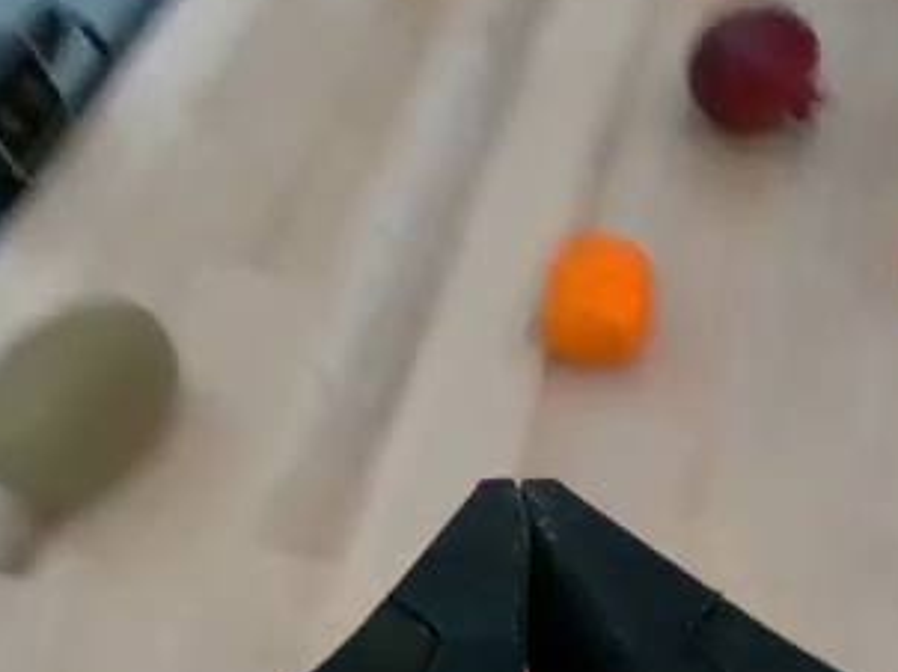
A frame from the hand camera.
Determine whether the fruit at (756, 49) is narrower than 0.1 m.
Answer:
yep
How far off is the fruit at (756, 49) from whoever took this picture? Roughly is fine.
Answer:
35 cm
